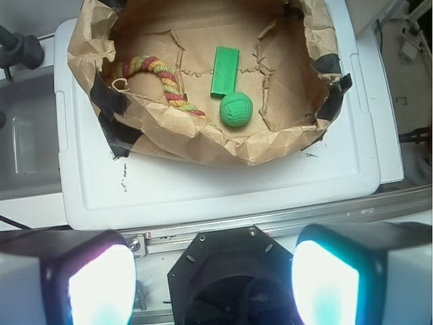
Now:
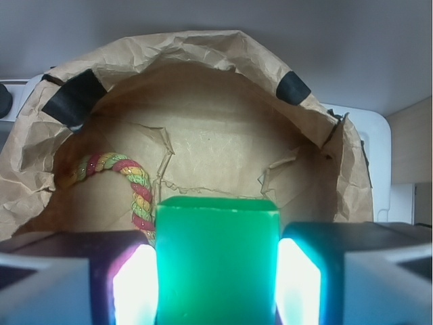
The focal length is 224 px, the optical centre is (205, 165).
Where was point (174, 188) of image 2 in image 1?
[191, 74]
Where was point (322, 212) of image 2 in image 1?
[307, 64]
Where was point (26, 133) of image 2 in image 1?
[90, 15]
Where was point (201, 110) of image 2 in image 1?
[197, 12]
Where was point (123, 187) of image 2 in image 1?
[152, 82]
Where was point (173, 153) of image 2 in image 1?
[184, 49]
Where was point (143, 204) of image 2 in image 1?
[172, 83]
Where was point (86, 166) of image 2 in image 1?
[122, 69]
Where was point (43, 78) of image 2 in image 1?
out of view
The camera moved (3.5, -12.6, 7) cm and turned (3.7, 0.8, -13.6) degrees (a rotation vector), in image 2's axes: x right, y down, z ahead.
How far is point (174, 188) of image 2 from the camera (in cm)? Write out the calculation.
Same point in image 1: (191, 74)
Lens distortion: small
With the camera's turn undone = (191, 74) rotated by (-3.7, -0.8, 13.6) degrees = (208, 89)
Shift in y = 89 - 188 = -99 px
Pixels from centre = 89 - 165 = -76 px
Depth = (focal length * move down - pixels from centre * move ahead) / shift = (224 * (-12.6) - (-76) * 7) / (-99) = (-2822.4 - (-532)) / (-99) = -2290.4 / (-99) = 23.1 cm
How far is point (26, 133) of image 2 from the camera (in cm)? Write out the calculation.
Same point in image 1: (90, 15)
Lens distortion: too large to triangulate
Estimated depth: about 12.7 cm
